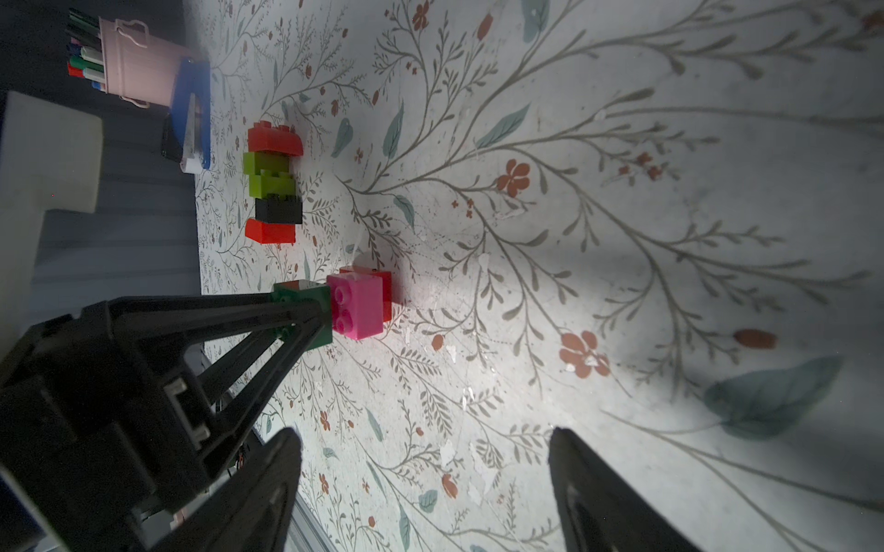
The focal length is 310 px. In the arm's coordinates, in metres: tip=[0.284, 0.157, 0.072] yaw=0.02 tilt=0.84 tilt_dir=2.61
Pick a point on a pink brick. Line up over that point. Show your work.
Pink brick: pixel (357, 290)
Spot straight below the gripper: (529, 381)
Offset right in the image ≈ -0.084 m
Offset up in the image ≈ 0.036 m
Image right, in the arm's axes = (cos(yaw), sin(yaw)) = (cos(0.02), sin(0.02)) = (1.000, 0.020)
Image up, in the arm's axes = (-sin(yaw), cos(yaw)) = (-0.020, 1.000)
Move = offset right × image right + offset up × image up = -0.084 × (1.000, 0.020) + 0.036 × (-0.020, 1.000) = (-0.085, 0.034) m
Goal = tip + move = (0.284, 0.157) + (-0.085, 0.034) = (0.199, 0.191) m
Distance to move = √((-0.085)² + 0.034²) = 0.092 m
Lined up before the move (within 0.02 m)? 0.092 ≥ 0.02, so no
